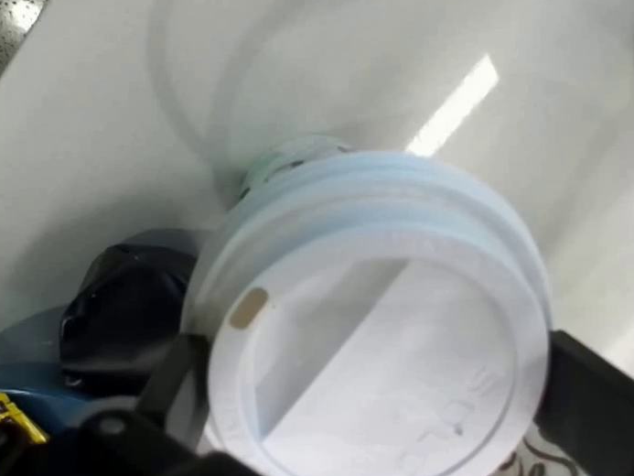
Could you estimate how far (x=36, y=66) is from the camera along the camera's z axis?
0.764 feet

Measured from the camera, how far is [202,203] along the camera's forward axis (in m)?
0.259

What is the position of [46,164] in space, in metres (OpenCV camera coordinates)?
(-0.102, -0.028, 0.246)

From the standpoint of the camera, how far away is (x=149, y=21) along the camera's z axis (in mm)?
233

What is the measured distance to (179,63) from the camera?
23.9 cm

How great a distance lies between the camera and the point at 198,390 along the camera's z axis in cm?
13.9

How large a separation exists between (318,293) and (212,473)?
0.057 metres

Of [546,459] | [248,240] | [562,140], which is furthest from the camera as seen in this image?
[562,140]

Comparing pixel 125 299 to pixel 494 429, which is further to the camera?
pixel 125 299

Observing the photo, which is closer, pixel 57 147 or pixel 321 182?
pixel 321 182

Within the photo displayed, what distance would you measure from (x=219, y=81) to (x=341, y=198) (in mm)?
117

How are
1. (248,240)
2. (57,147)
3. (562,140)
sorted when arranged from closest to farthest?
(248,240) → (57,147) → (562,140)

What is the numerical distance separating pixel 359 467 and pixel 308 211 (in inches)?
2.47

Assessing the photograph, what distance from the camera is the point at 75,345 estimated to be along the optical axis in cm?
21.3

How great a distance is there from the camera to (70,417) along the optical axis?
0.278 meters

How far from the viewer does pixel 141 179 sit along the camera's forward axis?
0.828ft

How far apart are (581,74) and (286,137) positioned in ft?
0.357

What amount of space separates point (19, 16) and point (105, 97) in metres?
0.932

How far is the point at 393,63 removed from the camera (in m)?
0.249

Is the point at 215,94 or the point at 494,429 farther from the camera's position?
the point at 215,94

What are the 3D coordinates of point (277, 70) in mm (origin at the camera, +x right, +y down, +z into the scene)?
(-15, -61, 245)

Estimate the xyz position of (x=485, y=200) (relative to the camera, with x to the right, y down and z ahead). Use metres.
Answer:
(0.036, -0.008, 0.152)

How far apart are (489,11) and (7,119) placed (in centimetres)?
17.7
